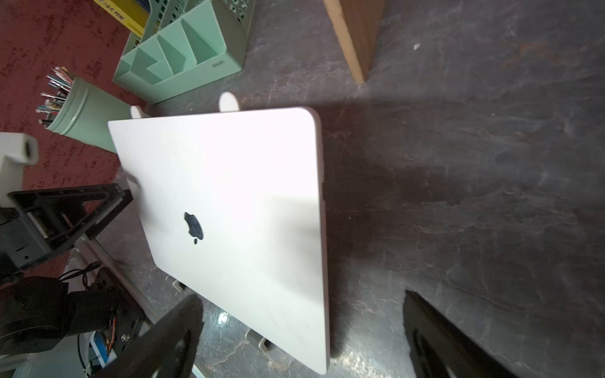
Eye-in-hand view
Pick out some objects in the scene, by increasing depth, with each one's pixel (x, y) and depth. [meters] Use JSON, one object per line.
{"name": "wooden board", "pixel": [230, 205], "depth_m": 0.183}
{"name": "wooden board", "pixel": [356, 23], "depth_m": 0.215}
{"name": "green pen cup", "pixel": [86, 112], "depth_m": 0.387}
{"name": "green desk organizer", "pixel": [184, 46], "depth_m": 0.446}

